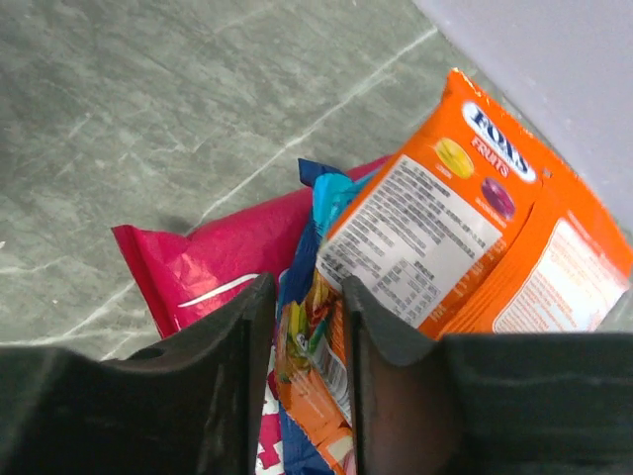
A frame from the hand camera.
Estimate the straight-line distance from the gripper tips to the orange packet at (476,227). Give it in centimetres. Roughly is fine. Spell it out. Six centimetres.
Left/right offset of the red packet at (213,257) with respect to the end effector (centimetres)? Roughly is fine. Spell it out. Five centimetres to the left.
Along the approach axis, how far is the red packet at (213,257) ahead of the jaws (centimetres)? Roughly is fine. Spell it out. Two centimetres.
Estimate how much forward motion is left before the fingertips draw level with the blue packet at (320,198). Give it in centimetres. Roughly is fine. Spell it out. Three centimetres.
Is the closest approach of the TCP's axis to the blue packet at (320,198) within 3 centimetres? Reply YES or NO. YES.
